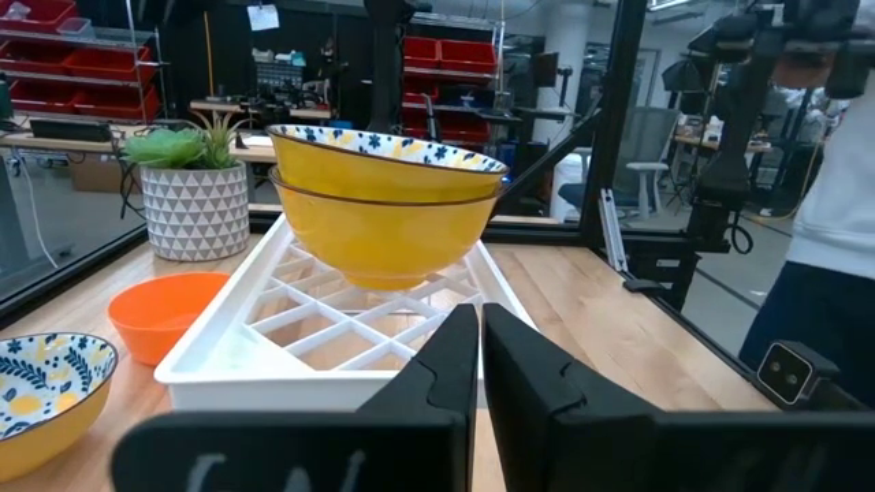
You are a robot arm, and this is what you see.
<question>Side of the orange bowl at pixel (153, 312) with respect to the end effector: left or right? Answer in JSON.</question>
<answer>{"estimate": "left"}</answer>
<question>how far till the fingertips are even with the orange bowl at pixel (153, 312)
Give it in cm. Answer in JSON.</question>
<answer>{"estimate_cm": 28.3}</answer>
